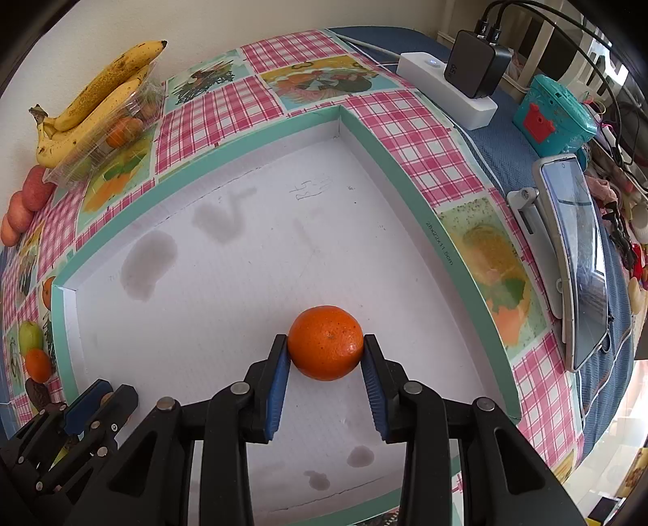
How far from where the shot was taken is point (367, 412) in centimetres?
12.4

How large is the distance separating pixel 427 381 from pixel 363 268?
7.7cm

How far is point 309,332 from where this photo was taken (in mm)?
108

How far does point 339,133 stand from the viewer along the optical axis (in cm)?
16.5

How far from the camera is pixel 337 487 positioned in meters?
0.112

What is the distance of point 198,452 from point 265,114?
0.264m

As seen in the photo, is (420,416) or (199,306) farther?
(199,306)

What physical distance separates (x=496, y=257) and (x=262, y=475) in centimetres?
21.4

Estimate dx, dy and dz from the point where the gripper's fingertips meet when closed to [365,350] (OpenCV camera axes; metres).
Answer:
(0.018, -0.003, -0.019)

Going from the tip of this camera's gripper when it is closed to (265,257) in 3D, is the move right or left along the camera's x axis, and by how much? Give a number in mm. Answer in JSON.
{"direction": "left", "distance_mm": 36}

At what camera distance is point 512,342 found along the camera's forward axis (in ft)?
0.430

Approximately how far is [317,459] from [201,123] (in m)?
0.284

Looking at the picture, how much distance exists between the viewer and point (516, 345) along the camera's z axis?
130 mm

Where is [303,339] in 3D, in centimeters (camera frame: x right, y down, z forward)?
(-0.9, 2.7, 10.8)

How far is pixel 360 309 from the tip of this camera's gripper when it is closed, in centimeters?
2.9

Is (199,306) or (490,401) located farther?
(199,306)

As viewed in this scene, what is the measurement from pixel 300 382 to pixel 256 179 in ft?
0.450

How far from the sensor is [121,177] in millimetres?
175

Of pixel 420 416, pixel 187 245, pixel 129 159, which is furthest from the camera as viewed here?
pixel 129 159

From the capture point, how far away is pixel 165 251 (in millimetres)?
153

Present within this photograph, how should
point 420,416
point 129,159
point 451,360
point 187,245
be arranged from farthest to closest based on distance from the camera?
point 129,159, point 187,245, point 451,360, point 420,416

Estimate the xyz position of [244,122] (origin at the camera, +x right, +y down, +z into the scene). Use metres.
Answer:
(-0.068, -0.134, 0.176)

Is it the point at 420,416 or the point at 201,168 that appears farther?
the point at 201,168

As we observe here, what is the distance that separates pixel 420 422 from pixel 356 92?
0.802 ft

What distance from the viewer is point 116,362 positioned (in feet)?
0.437

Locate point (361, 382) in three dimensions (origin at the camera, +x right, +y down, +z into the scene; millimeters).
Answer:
(21, 57, 128)

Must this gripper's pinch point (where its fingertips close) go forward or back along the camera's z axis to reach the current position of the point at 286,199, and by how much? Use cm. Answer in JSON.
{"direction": "forward", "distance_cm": 2.8}
